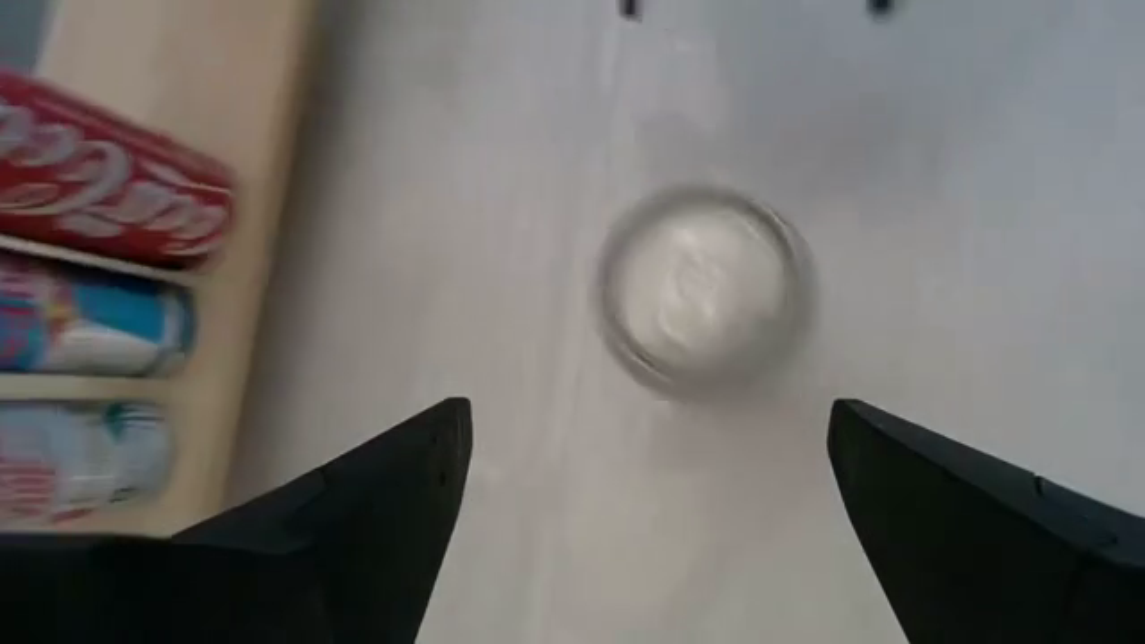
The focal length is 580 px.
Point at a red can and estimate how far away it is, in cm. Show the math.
Pixel: (117, 195)
Opposite edges: (93, 251), (121, 118)
Span in pixels = √((121 - 93)² + (251 - 118)²) = 136 px
Physical span ≈ 5.6 cm
Distance from the camera = focal length × physical span / span in pixels = 580 × 5.6 / 136 = 23.9 cm
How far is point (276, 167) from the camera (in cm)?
29.9
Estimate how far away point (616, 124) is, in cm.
30.0
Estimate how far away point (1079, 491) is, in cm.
23.0
